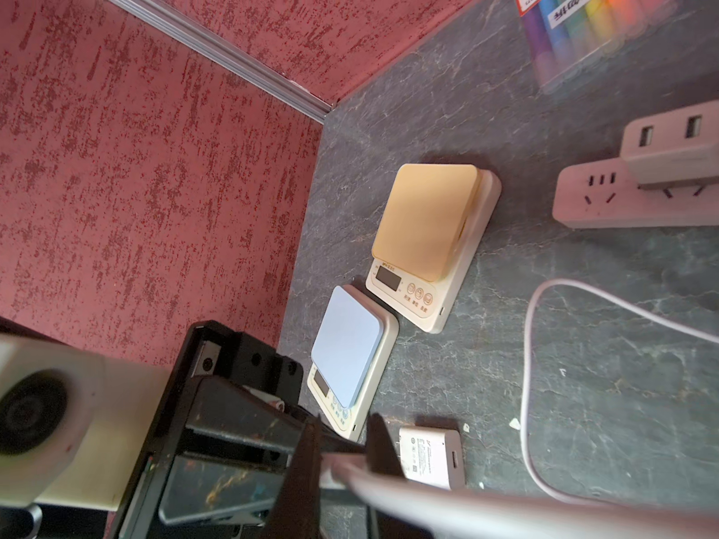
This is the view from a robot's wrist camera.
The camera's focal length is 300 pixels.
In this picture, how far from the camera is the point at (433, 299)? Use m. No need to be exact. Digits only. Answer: 0.35
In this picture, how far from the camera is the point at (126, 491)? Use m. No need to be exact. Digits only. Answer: 0.11
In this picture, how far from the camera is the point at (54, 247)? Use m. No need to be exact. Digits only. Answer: 0.47
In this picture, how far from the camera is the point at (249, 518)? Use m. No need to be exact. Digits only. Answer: 0.11
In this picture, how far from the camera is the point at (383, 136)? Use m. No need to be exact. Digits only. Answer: 0.52
